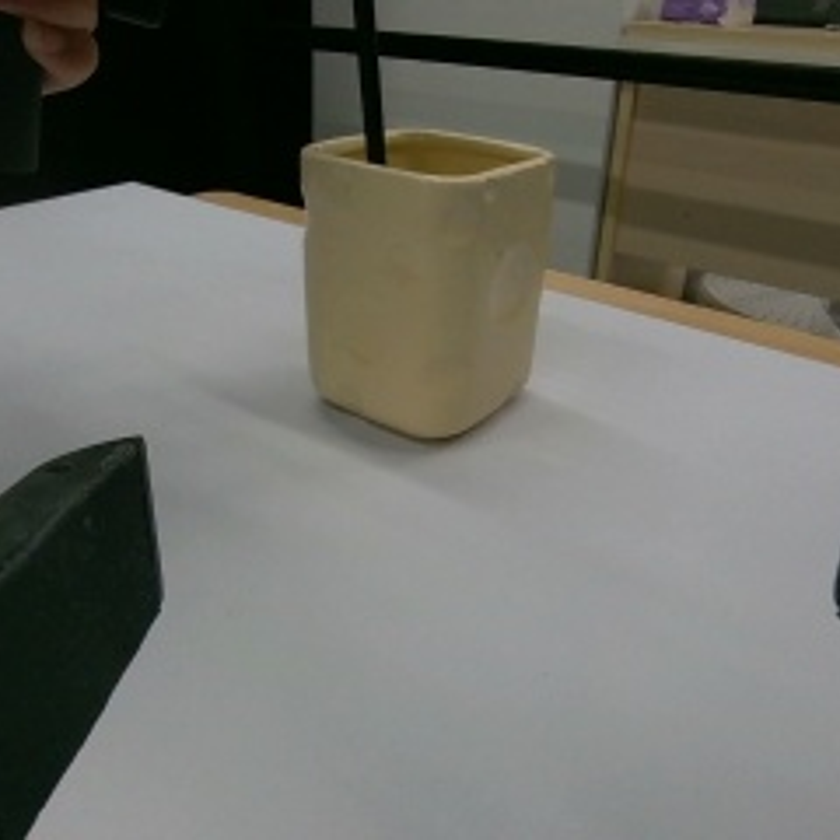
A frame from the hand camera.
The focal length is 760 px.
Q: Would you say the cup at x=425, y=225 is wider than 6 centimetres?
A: yes
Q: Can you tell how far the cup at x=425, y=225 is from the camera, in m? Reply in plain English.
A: From where the picture was taken, the cup at x=425, y=225 is about 0.26 metres away.
